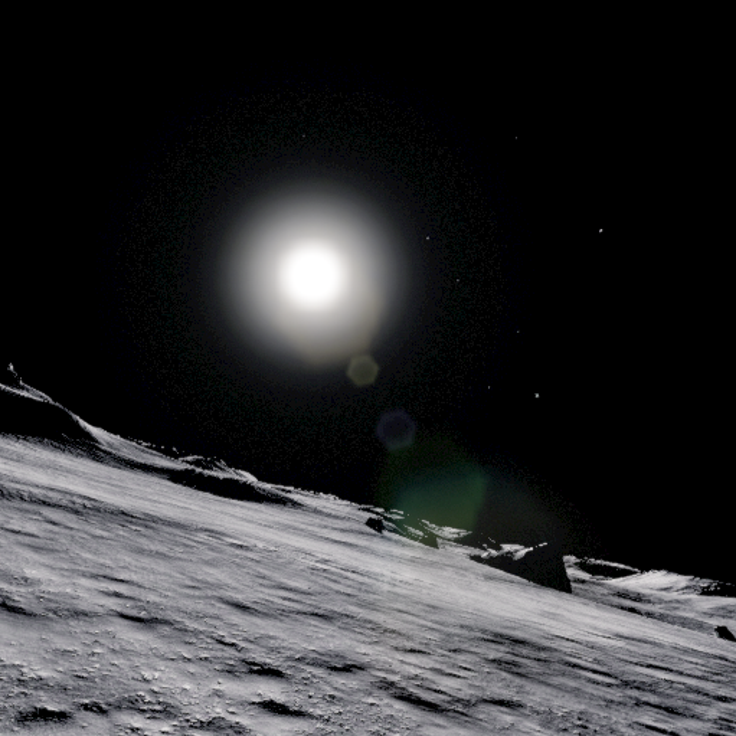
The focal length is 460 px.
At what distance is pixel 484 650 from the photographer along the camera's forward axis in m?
10.6

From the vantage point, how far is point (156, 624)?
22.0 ft

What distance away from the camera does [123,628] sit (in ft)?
20.4

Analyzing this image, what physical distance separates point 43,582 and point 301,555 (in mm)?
13053

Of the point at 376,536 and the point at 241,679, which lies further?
the point at 376,536

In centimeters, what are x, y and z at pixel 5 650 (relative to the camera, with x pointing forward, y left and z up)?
(480, 386, -305)

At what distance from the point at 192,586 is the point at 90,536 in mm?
4188

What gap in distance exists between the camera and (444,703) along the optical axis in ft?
21.2

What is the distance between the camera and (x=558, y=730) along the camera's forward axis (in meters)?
6.54

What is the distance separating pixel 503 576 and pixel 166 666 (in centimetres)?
4258

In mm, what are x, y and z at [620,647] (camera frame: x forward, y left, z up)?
(16961, -9809, -10999)

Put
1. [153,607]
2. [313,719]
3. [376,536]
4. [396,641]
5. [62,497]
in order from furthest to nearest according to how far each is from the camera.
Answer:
1. [376,536]
2. [62,497]
3. [396,641]
4. [153,607]
5. [313,719]

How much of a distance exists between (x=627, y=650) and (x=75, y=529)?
63.7 ft

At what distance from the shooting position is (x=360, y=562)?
2257 cm

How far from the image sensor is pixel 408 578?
21.2 meters

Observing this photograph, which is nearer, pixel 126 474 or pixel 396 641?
pixel 396 641

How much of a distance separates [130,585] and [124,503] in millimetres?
14421

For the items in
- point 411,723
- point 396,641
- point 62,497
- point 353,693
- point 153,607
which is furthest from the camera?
point 62,497

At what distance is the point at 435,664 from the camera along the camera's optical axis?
8334 mm

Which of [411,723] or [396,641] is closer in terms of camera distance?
[411,723]

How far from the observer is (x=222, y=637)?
687 centimetres

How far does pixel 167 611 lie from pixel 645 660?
55.0 ft

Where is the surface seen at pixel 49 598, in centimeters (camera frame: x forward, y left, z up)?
(664, 466, -344)
